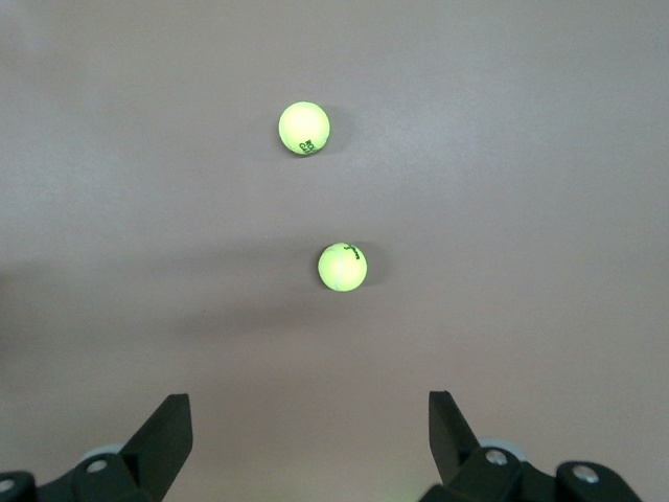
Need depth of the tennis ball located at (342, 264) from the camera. 0.541 meters
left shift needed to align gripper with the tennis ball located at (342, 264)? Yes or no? no
